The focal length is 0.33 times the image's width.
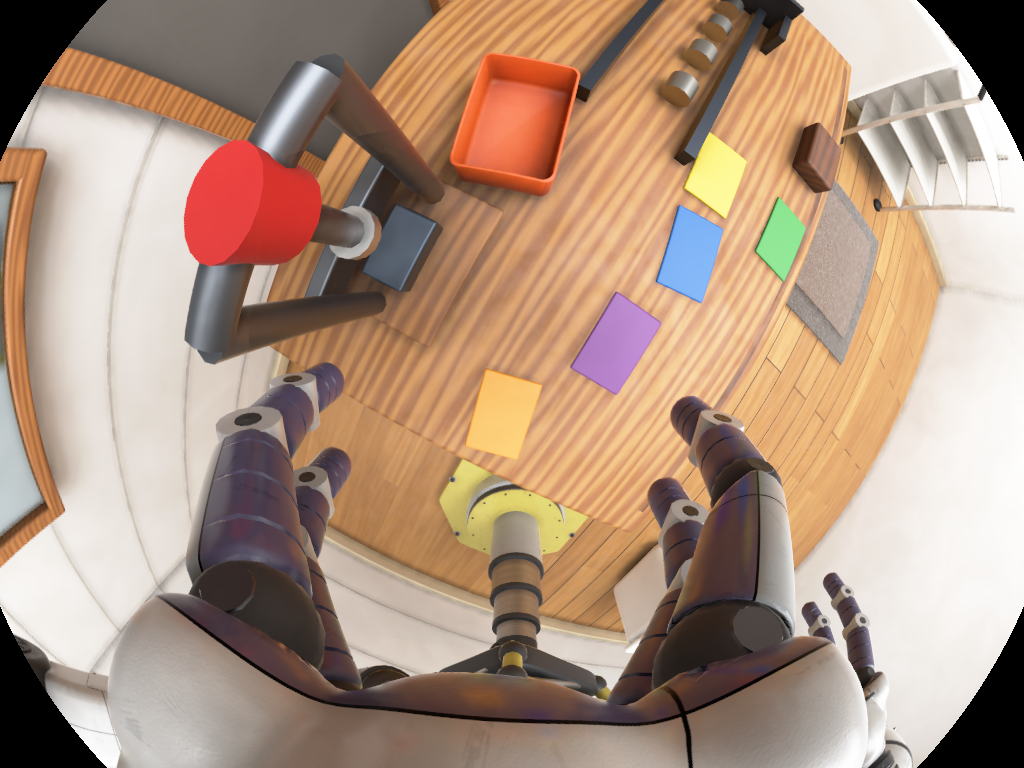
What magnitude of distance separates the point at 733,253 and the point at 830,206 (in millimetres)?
1481

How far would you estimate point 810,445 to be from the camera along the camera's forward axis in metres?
1.24

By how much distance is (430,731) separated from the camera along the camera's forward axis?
0.02 metres

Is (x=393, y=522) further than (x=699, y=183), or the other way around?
(x=393, y=522)

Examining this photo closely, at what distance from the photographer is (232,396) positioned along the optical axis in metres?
0.86

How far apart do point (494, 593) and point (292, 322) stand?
0.90 metres

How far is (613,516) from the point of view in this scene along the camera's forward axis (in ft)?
1.28

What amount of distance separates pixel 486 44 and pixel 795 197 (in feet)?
1.34

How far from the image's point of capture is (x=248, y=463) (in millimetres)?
72

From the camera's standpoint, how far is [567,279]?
310 millimetres

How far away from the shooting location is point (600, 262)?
0.30 meters

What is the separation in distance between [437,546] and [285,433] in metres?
1.47

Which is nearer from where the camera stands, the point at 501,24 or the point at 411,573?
the point at 501,24

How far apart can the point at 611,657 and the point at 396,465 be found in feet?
5.27

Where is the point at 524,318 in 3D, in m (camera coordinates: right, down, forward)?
(0.012, -0.063, 0.321)

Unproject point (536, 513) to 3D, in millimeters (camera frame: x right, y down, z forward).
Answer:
(86, 455, 1122)

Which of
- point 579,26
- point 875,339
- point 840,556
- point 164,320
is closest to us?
point 579,26

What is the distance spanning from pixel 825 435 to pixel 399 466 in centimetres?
212.0

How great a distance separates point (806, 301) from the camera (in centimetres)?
102.3

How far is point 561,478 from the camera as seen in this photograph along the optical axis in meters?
0.37

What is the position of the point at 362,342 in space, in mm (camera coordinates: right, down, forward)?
(-157, -44, 328)

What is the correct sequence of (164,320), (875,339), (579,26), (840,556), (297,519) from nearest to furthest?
(297,519) → (579,26) → (164,320) → (875,339) → (840,556)

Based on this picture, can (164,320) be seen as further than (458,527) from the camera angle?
No
